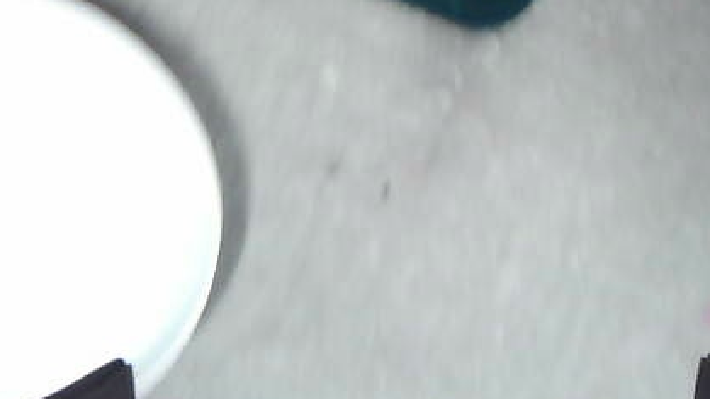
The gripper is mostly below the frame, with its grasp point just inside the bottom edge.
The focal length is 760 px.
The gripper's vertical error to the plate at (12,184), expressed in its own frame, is 1.3 inches down.
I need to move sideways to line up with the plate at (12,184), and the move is 6.3 inches left.
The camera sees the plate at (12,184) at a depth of 12.1 inches.
